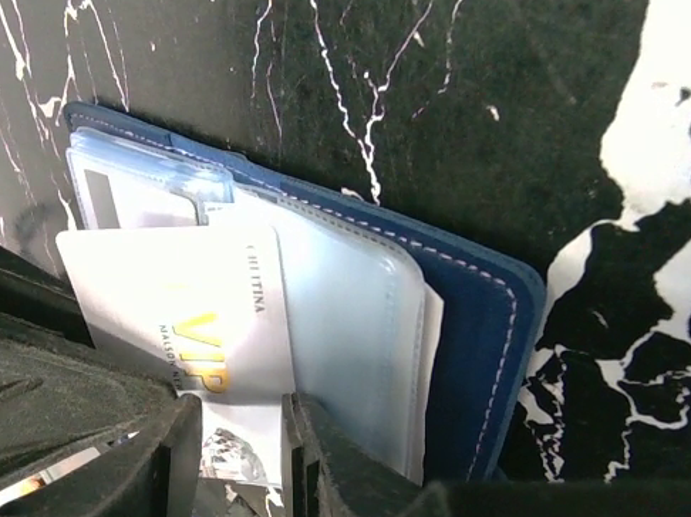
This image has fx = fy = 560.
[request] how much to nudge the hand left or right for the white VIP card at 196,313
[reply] left: 1.0 cm
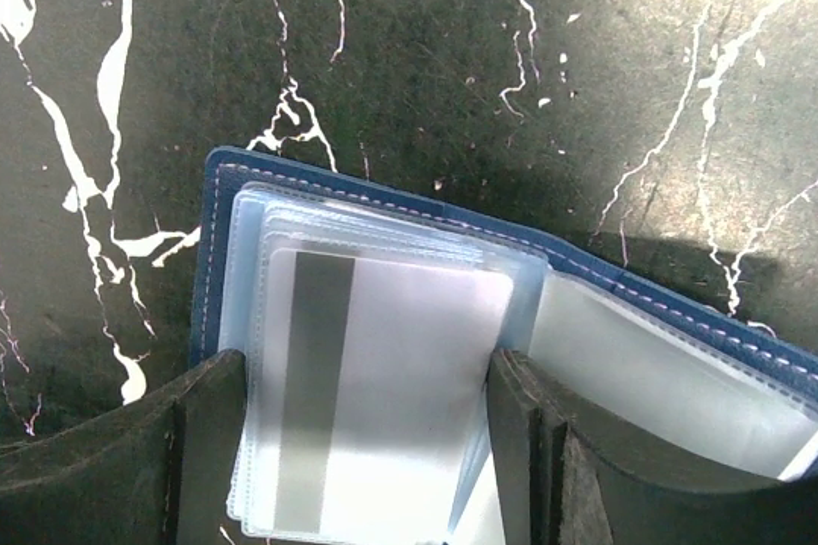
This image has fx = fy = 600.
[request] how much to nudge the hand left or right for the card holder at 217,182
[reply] left: 3.6 cm
